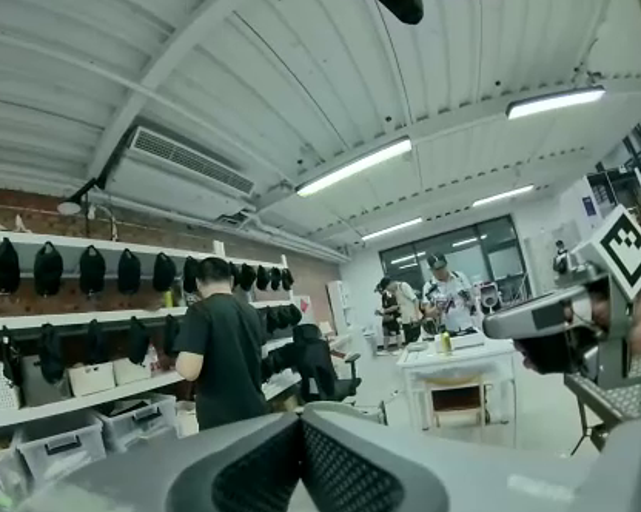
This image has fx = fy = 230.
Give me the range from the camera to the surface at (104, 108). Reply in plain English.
The camera is 3.7 feet from the surface at (104, 108).
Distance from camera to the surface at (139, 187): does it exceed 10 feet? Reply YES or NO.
NO
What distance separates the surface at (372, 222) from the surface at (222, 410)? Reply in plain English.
Just about 12.9 feet.
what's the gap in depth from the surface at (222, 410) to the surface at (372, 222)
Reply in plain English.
Estimated 11.4 feet.
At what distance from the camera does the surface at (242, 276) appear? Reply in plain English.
Its depth is about 6.4 feet.
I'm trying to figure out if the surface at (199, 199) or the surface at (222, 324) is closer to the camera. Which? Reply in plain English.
The surface at (222, 324), it seems.
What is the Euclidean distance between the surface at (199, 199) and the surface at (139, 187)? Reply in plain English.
roughly 1.9 feet
